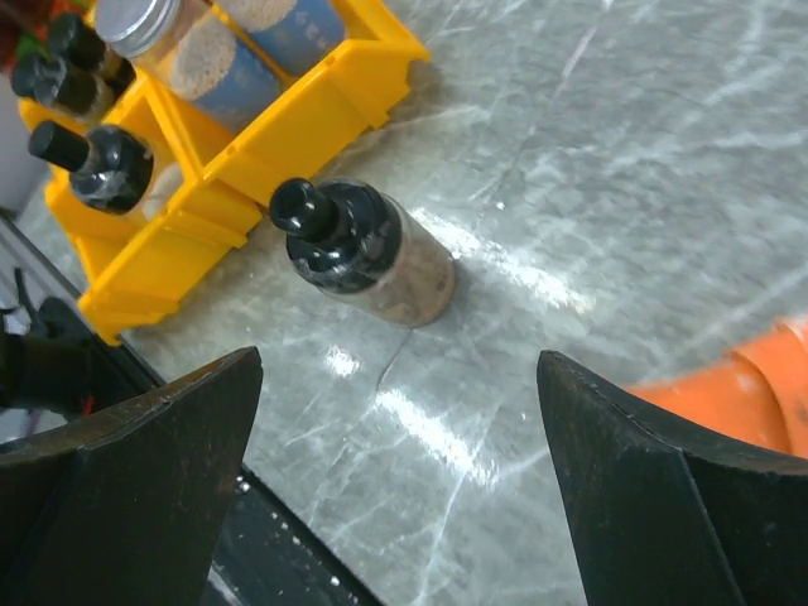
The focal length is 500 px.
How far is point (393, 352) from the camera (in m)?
0.34
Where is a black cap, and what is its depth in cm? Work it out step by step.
Pixel: (54, 144)
Opposite edges: (51, 162), (68, 128)
Size in the image = sqrt((68 - 51)^2 + (162 - 128)^2) = 38 px
True size: about 2.3 cm
Depth = focal length * true size / size in the image = 500 * 2.3 / 38 = 30.3 cm
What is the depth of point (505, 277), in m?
0.32
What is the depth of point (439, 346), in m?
0.33
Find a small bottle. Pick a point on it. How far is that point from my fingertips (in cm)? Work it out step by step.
Where the fingertips would meet: at (395, 362), depth: about 14.9 cm
Small bottle: at (355, 245), depth: about 23.5 cm
Forward = object depth - fingertip depth = 23.5 - 14.9 = 8.6 cm
Right of the fingertips: about -2.2 cm
Down from the fingertips: about -4.4 cm
Straight-line distance = sqrt(forward^2 + right^2 + down^2) = sqrt(8.6^2 + (-2.2)^2 + (-4.4)^2) = 9.9 cm
